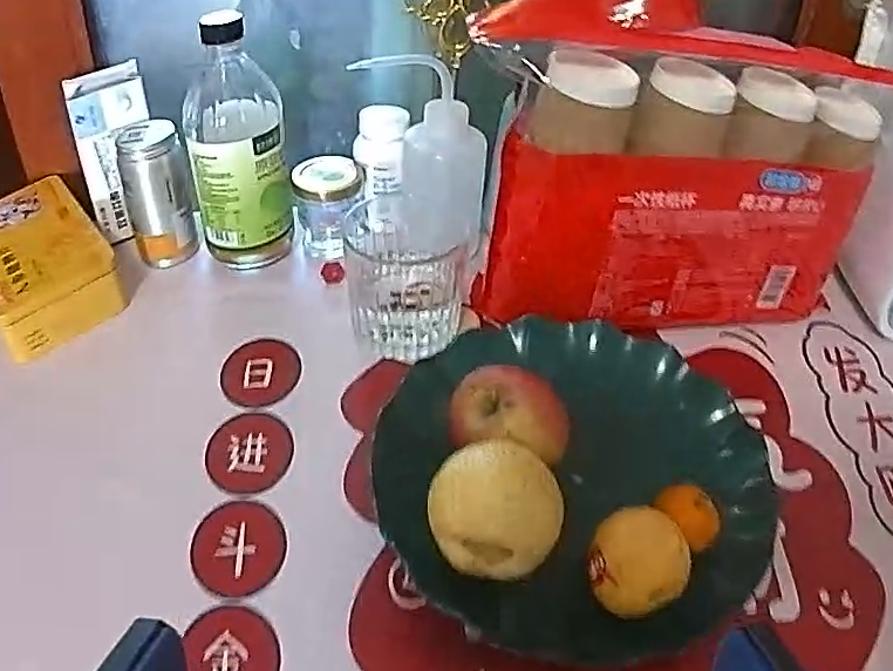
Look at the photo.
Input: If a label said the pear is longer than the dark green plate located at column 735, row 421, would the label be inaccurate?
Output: yes
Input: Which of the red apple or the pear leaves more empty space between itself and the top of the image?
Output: the pear
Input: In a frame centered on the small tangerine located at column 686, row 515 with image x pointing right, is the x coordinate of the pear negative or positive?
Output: negative
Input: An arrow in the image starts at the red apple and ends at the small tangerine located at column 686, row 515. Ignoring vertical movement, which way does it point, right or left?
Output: right
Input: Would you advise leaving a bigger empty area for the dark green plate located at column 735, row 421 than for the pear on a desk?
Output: yes
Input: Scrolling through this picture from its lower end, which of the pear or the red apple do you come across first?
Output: the pear
